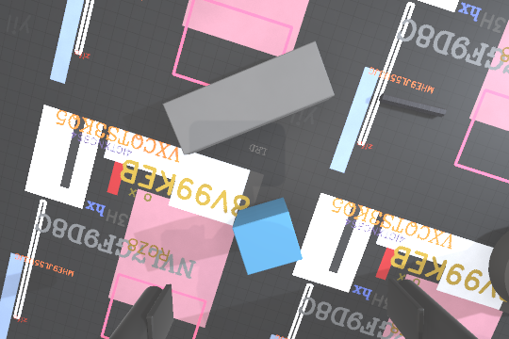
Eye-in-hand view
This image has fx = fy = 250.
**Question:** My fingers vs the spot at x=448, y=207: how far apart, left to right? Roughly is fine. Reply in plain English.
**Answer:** 0.17m right or so.

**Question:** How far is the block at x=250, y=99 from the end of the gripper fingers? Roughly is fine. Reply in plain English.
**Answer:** 0.15m in a straight line.

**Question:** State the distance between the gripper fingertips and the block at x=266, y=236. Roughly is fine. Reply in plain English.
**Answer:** I'd put it at 0.08m.

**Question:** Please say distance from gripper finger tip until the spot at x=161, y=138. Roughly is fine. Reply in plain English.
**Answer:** Looks like 0.19m.

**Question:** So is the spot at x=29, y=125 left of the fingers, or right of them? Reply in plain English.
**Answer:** Should be left.

